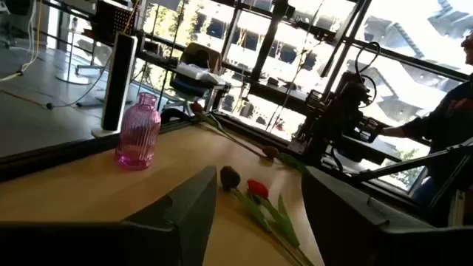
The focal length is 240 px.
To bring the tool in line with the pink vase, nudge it left.
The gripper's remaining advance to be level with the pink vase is 28.4 centimetres.
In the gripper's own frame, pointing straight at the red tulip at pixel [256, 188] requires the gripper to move down.
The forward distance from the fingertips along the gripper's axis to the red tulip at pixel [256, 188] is 29.6 centimetres.
